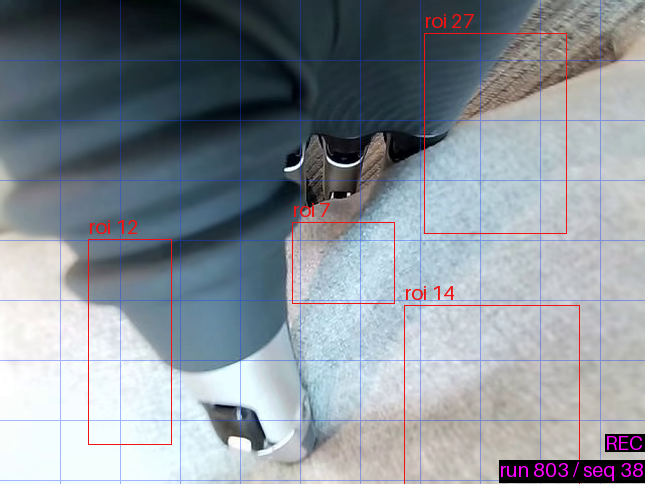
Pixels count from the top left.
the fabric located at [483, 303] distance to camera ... 98 millimeters
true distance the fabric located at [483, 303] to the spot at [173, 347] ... 91 millimeters
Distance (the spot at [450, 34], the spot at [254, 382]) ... 92 millimeters
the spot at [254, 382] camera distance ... 81 millimeters
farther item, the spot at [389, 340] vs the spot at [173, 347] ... the spot at [389, 340]
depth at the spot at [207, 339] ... 69 millimeters
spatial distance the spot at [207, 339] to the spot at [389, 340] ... 53 millimeters
